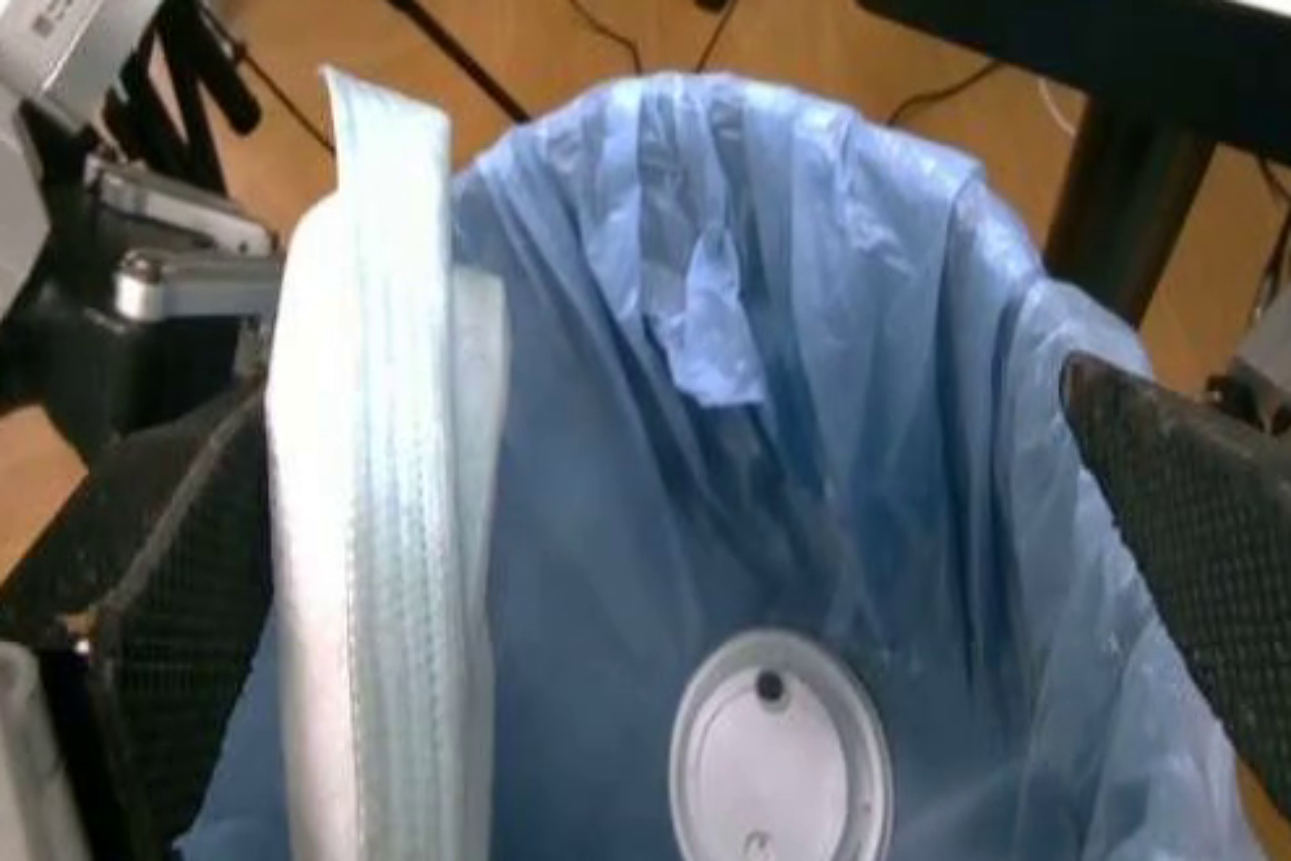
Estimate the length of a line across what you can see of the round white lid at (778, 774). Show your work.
Physical size ≈ 8.0 cm
Edge pixels: (671, 774), (890, 774)
Apparent size = 890 - 671 = 219 px
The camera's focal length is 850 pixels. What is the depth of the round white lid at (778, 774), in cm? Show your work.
Distance from the camera = focal length × physical size / apparent size = 850 × 8.0 / 219 = 31.1 cm
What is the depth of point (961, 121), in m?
1.139
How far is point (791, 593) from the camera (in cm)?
31.3
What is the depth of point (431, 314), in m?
0.108
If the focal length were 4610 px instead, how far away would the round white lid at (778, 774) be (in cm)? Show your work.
Distance from the camera = focal length × physical size / apparent size = 4610 × 8.0 / 219 = 168.4 cm
